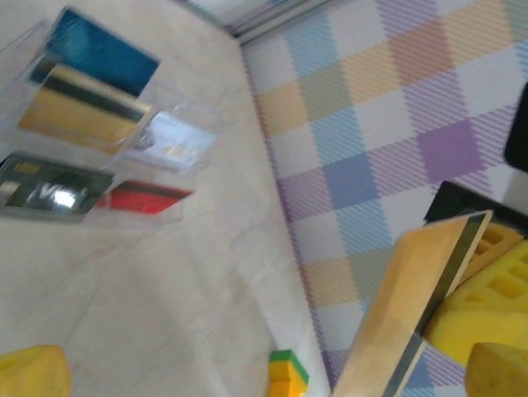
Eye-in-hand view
### how far ahead along the gripper direction is the card @ (81, 44)
(Unit: millimetres) No need to be exact. Use a full sentence.
The approach-axis offset between the TCP and the card @ (81, 44) is 228 mm.

### Please state the horizontal and vertical adjustment that aligns the gripper's axis with the card @ (81, 44). (Unit: millimetres) No need to be exact. Use a full sentence.
The planar move that aligns the end effector with the card @ (81, 44) is 122 mm left and 54 mm up.

